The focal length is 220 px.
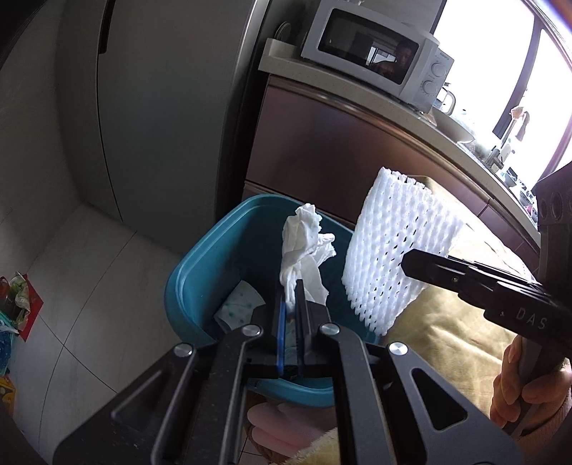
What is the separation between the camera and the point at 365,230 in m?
0.152

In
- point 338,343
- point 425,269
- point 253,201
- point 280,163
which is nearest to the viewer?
point 338,343

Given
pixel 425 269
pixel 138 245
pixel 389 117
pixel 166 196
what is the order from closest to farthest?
pixel 425 269 < pixel 389 117 < pixel 166 196 < pixel 138 245

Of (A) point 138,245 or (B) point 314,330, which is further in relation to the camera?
(A) point 138,245

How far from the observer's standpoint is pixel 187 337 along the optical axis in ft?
0.428

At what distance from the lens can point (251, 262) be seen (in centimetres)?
31.8

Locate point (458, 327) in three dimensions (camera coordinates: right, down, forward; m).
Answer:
(0.153, 0.087, 0.139)

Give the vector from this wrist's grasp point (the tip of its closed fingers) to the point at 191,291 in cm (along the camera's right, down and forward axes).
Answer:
(-9.3, 2.4, 6.2)

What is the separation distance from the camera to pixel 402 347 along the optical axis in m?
0.063

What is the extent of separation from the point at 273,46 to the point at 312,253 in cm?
49.4

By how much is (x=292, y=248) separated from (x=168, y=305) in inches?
4.10

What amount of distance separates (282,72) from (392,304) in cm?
48.9

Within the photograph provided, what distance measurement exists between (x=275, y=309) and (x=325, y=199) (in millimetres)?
549

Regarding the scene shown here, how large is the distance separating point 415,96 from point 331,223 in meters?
0.590

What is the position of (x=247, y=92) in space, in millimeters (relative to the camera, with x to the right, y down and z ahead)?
(-96, -329, 441)

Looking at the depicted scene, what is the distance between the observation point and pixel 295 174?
0.586 meters

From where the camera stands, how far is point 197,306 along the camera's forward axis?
0.742ft

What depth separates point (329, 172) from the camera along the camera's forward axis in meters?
0.556

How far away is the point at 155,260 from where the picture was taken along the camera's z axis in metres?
0.811

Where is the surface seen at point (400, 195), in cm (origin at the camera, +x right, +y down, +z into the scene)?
(7.4, -2.4, 13.1)

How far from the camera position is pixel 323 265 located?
27.5cm

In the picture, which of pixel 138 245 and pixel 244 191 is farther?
pixel 138 245

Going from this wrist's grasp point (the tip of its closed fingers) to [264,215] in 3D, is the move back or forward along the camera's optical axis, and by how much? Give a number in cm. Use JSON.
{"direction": "forward", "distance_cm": 13.8}

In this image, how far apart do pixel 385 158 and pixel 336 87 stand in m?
0.209

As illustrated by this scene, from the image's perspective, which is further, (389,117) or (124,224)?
(124,224)

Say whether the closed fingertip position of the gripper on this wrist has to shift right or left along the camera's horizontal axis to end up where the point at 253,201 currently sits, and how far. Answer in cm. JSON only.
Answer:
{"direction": "left", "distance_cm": 3.9}

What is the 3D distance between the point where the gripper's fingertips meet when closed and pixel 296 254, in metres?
0.023
